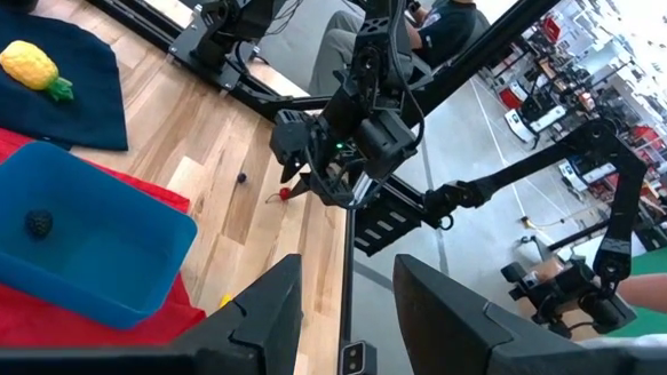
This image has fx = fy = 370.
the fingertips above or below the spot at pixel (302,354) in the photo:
above
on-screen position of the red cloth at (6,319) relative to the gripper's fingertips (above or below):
below
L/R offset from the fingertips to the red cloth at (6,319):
left: 292 mm
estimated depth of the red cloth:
328 mm
